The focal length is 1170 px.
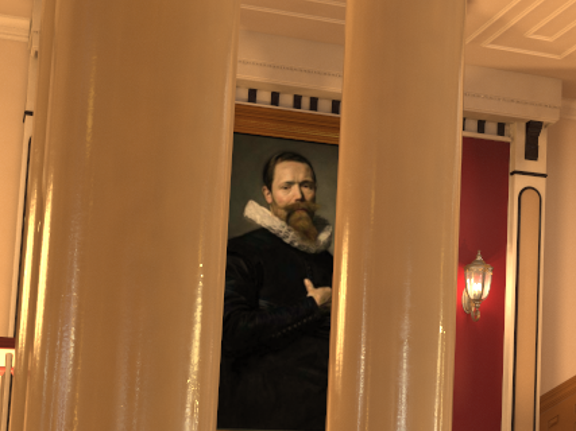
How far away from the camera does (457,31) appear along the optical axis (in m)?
3.35

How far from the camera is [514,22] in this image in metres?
10.7

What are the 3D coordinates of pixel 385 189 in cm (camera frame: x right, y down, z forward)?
(27, -7, 320)

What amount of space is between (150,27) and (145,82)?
0.10 meters

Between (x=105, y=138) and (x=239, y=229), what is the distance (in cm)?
929

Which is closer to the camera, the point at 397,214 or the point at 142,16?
the point at 142,16

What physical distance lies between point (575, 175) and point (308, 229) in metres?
3.24

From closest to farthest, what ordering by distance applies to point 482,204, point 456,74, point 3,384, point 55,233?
1. point 55,233
2. point 456,74
3. point 3,384
4. point 482,204

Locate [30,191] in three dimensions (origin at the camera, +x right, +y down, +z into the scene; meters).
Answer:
(-0.64, -0.05, 3.07)

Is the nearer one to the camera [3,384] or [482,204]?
[3,384]

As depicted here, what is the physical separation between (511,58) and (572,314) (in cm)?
288

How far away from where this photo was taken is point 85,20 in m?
2.24

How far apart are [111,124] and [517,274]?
10232 millimetres

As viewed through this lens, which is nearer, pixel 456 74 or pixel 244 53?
pixel 456 74

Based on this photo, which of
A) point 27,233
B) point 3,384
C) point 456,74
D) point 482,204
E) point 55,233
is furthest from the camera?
point 482,204

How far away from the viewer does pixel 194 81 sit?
2.23 m

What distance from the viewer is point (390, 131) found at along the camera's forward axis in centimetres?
323

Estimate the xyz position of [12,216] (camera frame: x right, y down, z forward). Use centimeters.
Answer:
(-250, 3, 1121)

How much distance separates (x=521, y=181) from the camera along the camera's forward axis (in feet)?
40.1

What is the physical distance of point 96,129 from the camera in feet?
7.15

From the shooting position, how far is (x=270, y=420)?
11186 mm

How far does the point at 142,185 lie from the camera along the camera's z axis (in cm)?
215

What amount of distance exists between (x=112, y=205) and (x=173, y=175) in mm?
121
